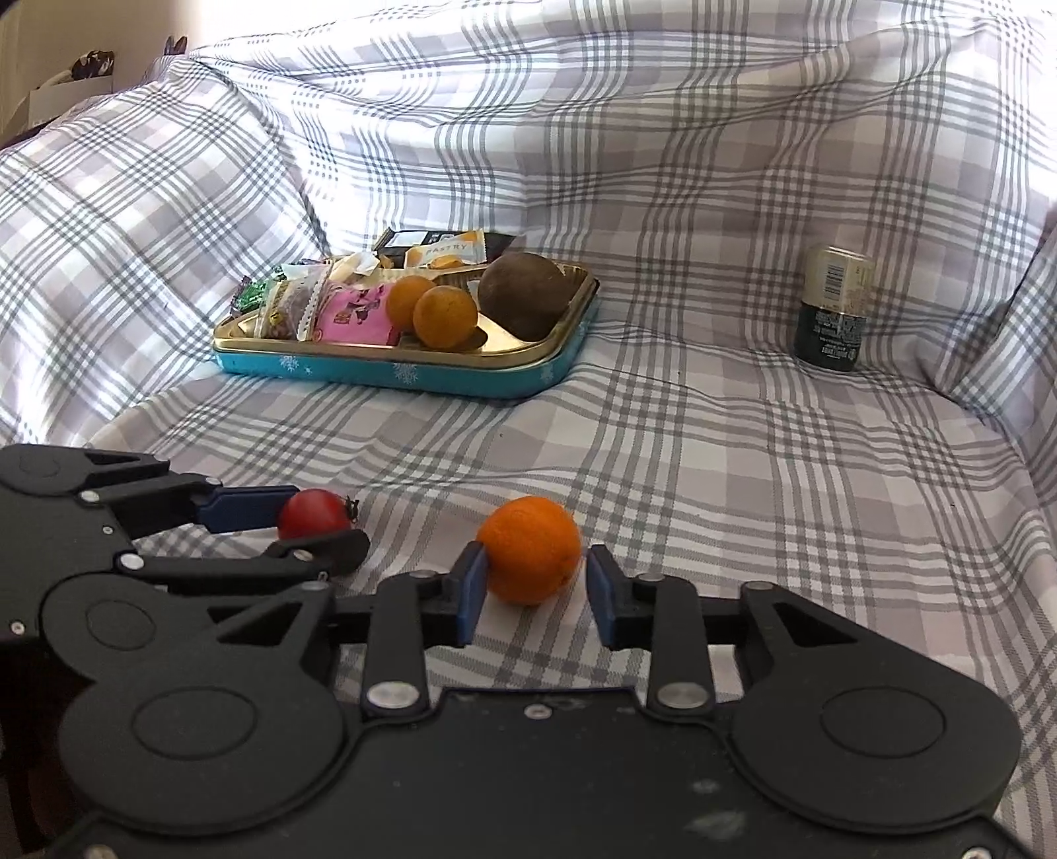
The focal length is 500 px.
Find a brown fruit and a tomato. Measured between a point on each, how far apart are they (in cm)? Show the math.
Brown fruit: at (526, 292), depth: about 30.9 cm
Tomato: at (310, 512), depth: about 18.7 cm
Difference across the image: about 15.0 cm
Depth difference = 30.9 - 18.7 = 12.2 cm
Straight-line distance = sqrt(difference across the image^2 + depth difference^2) = sqrt(15.0^2 + 12.2^2) = 19.3 cm
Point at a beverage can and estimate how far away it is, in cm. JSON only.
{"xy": [833, 308], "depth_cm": 32.2}
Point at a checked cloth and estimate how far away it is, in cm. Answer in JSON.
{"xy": [726, 462], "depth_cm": 25.0}
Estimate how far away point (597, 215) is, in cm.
41.8
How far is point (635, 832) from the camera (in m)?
0.036
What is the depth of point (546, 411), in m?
0.282
